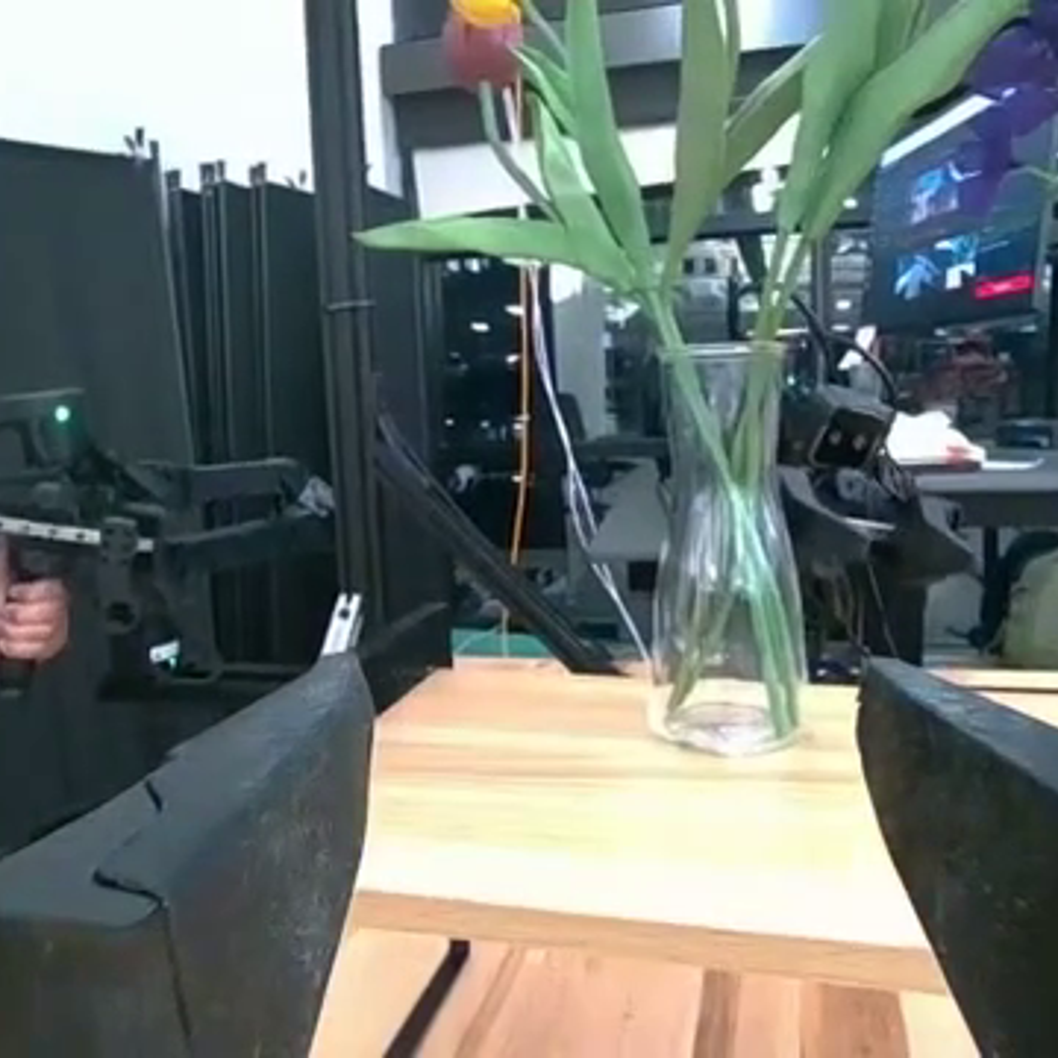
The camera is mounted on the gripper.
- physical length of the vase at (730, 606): 14.2cm
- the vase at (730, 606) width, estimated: 4.4cm
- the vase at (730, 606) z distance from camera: 33.1cm
